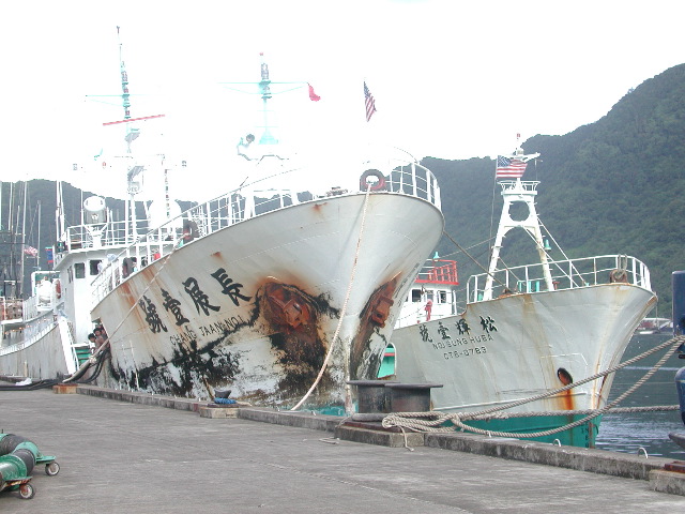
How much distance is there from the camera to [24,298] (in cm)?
4309

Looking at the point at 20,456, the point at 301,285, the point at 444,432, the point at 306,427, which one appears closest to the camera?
the point at 20,456

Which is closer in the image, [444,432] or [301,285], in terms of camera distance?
[444,432]

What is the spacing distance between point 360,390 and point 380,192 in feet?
19.8

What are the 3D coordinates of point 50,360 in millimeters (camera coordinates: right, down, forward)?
(-8971, 3177, 27578)

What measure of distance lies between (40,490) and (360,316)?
9.86 meters

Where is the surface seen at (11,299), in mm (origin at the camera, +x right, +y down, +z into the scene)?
(-16464, 2101, 44562)

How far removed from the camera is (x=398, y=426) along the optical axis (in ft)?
30.6

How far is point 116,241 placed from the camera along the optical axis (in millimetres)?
27734

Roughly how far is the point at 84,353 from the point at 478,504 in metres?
21.3

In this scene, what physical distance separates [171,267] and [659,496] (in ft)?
40.2

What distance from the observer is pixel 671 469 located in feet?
21.4

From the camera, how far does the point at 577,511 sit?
5.92m

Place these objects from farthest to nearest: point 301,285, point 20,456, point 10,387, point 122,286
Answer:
point 10,387, point 122,286, point 301,285, point 20,456

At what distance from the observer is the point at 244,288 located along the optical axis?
16.3m

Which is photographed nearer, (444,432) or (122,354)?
(444,432)

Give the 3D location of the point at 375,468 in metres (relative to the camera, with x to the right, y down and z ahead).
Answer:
(0.29, 1.85, 7.86)

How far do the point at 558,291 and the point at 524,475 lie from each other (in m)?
11.2

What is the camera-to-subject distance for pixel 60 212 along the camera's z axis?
30.0m

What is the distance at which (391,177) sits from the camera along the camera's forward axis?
16.8 metres

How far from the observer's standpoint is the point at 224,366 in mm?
17047

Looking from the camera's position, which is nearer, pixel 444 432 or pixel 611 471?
pixel 611 471

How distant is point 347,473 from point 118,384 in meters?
14.8
